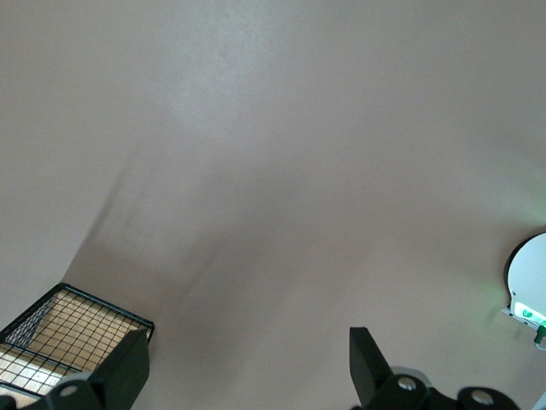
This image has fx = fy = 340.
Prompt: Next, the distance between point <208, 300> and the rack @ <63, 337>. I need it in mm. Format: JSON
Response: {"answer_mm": 204}

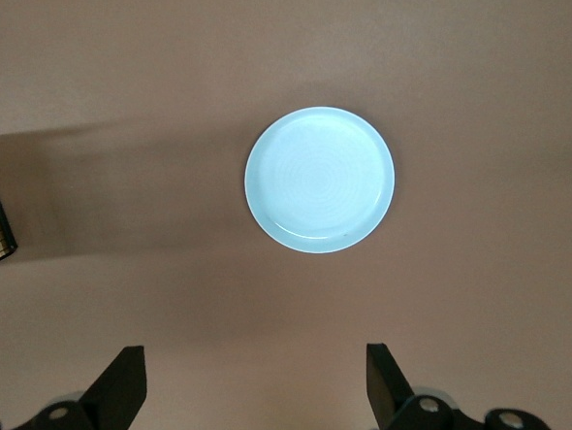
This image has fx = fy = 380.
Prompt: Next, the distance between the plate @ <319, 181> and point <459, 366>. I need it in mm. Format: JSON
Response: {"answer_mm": 358}

